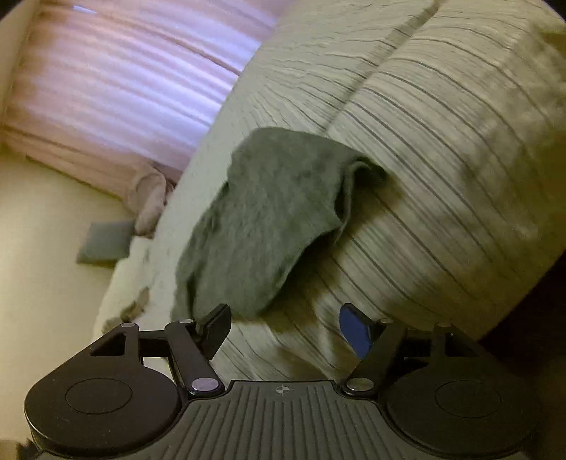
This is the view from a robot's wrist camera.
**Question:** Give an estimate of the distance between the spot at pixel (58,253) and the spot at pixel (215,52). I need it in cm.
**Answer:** 176.1 centimeters

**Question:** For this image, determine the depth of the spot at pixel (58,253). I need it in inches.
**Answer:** 51.9 inches

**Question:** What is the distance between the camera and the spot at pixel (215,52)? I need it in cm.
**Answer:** 142.0 centimeters

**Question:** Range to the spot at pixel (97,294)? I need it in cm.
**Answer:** 135.2 centimeters

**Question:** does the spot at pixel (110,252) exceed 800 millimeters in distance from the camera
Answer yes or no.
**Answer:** yes

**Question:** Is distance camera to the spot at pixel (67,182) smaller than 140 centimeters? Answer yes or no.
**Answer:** no

